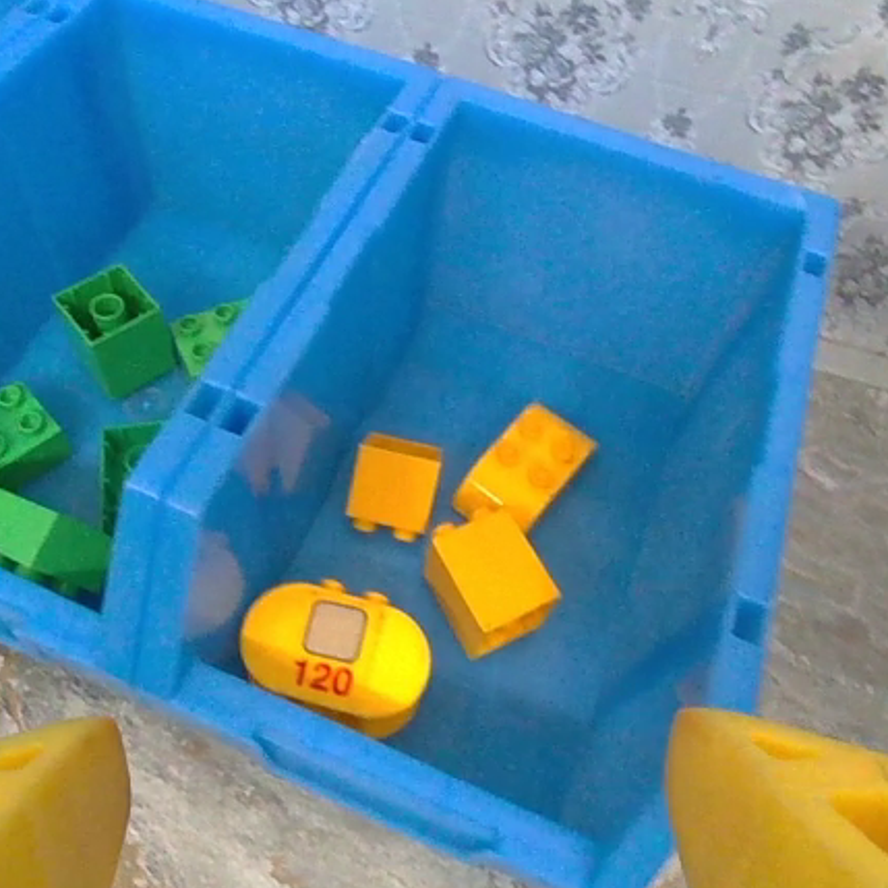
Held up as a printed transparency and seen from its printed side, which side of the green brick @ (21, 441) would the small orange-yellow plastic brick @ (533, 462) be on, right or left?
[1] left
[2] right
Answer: [2] right
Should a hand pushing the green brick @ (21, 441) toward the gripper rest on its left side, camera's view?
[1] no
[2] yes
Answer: [2] yes
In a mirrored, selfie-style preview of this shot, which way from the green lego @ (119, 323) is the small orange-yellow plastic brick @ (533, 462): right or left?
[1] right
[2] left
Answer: [2] left
